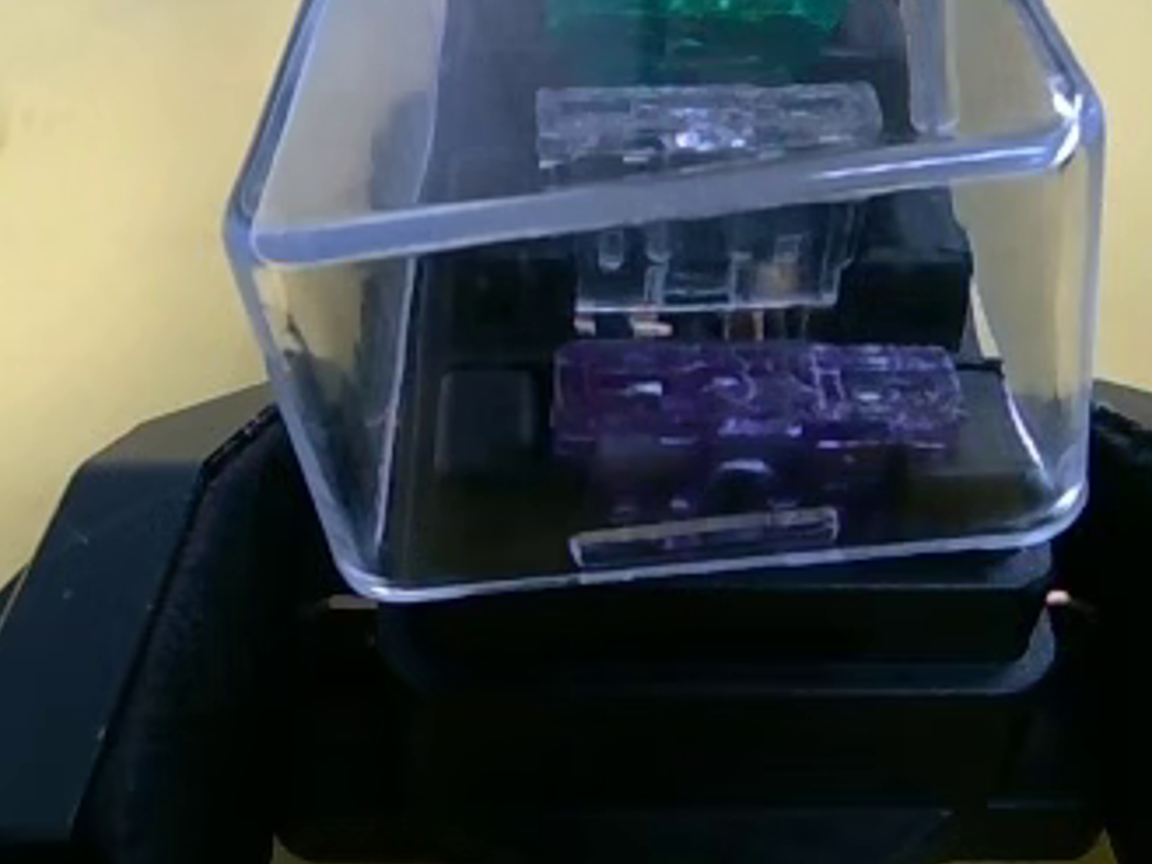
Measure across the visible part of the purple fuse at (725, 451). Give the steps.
True size ≈ 1.9 cm
Edges: (558, 451), (947, 451)
Size in pixels = 947 − 558 = 389 px
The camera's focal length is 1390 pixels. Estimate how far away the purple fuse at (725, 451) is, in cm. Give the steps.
Distance from the camera = focal length × true size / size in pixels = 1390 × 1.9 / 389 = 6.8 cm
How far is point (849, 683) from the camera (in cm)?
7.1
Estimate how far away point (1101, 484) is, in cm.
8.1
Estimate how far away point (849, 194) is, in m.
0.065
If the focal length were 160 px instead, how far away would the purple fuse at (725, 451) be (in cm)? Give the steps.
Distance from the camera = focal length × true size / size in pixels = 160 × 1.9 / 389 = 0.8 cm
